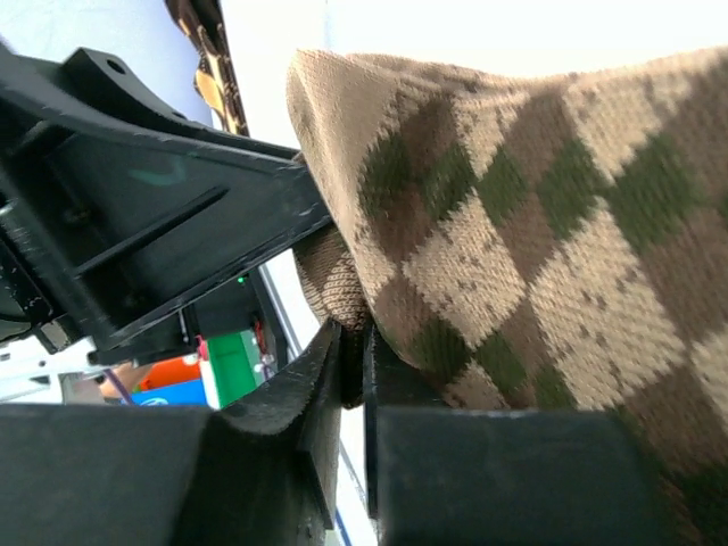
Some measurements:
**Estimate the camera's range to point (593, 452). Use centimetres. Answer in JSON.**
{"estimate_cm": 3.1}

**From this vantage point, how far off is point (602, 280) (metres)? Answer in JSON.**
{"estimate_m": 0.067}

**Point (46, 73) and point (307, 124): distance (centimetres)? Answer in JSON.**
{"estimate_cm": 10.5}

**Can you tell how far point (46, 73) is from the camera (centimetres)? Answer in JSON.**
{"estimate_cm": 14.9}

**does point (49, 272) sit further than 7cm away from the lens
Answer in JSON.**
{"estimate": true}

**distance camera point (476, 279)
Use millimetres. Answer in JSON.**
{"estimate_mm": 88}

